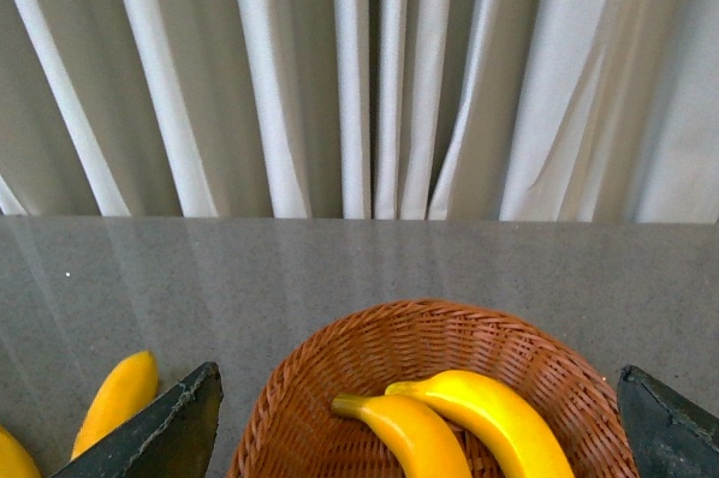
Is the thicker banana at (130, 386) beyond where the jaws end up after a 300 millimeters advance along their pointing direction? no
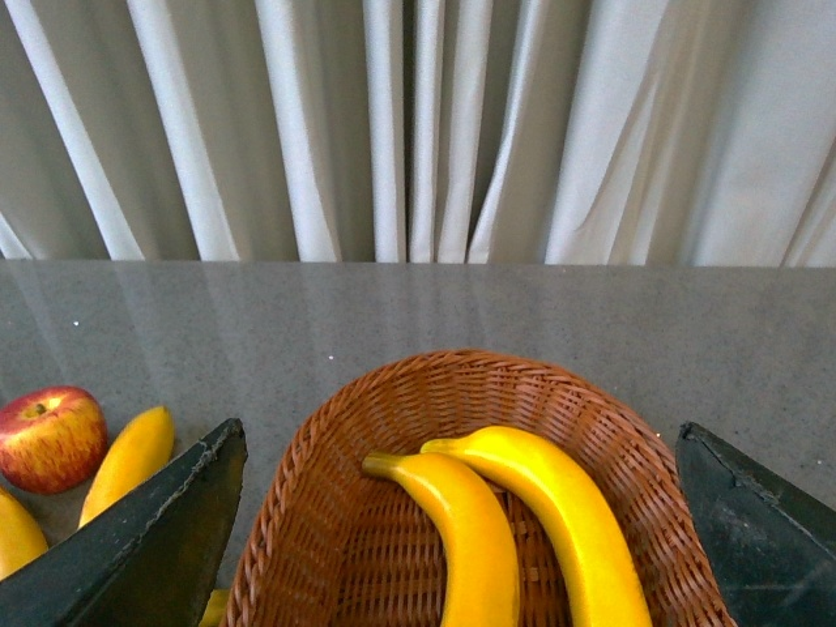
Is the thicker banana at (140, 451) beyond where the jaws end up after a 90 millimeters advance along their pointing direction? yes
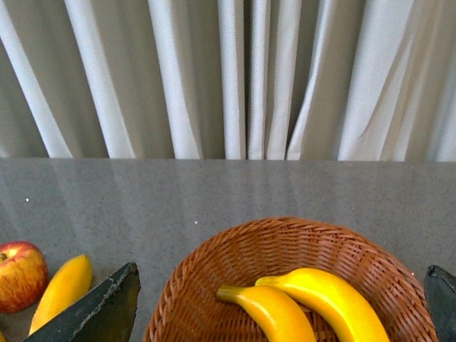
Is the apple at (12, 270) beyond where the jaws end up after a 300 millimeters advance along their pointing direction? no
